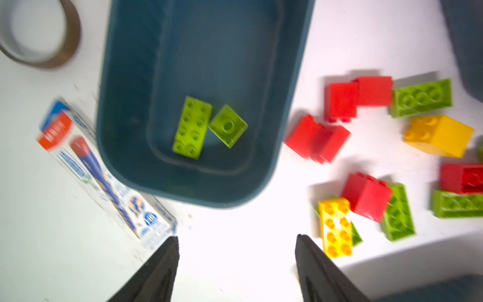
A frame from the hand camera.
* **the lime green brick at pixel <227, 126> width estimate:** 1.3 inches
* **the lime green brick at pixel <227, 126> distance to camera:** 7.5 inches
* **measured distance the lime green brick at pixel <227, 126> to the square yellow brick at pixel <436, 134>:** 8.9 inches
